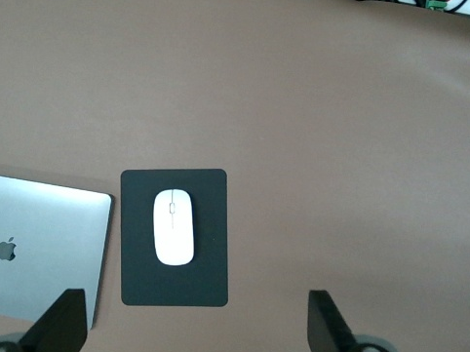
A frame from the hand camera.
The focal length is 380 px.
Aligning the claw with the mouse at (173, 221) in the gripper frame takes 2.4 inches to the left and 2.1 inches down.
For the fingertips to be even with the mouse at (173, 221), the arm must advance 15.5 inches.
